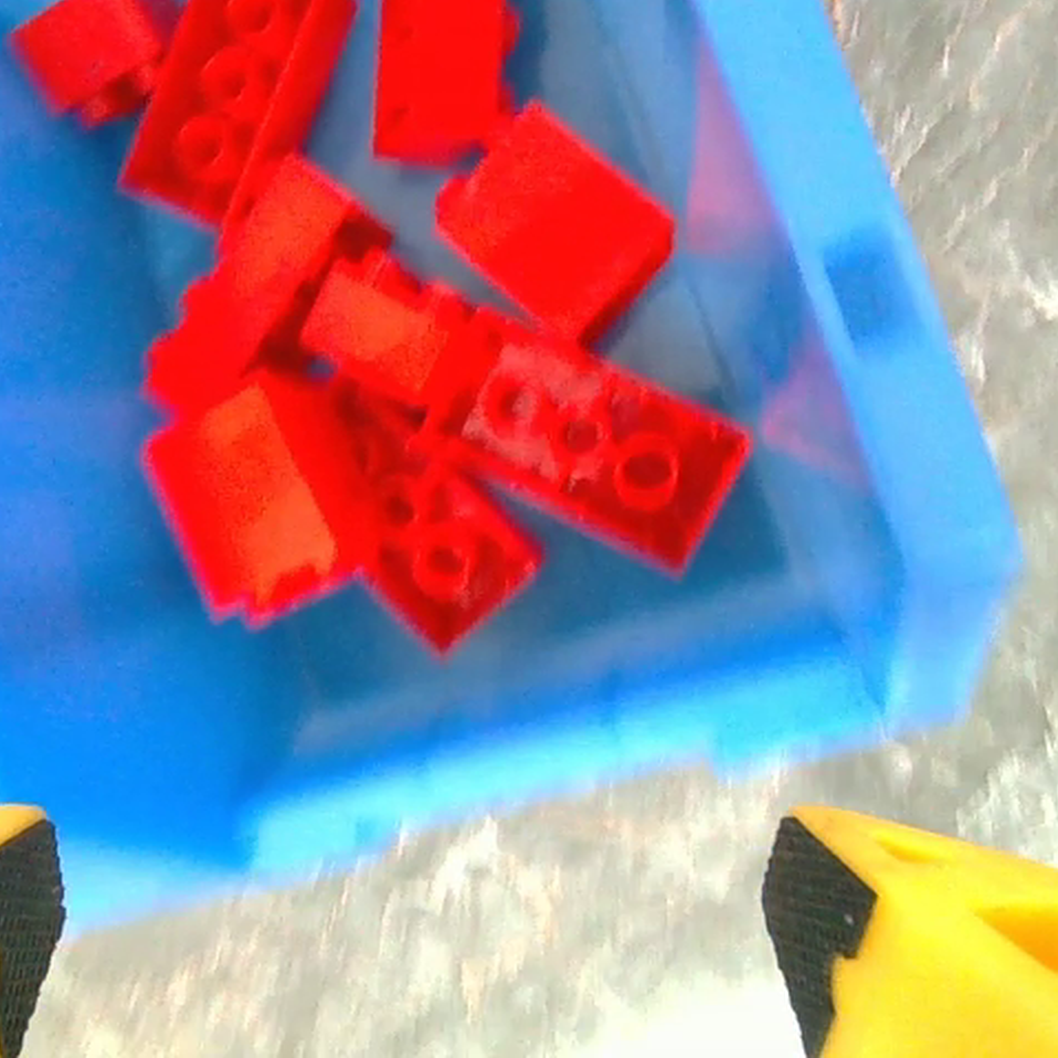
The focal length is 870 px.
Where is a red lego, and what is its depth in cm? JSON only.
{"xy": [544, 217], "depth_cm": 17.6}
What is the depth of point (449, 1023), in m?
0.23
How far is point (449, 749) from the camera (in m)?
0.18
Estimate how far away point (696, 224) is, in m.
0.17
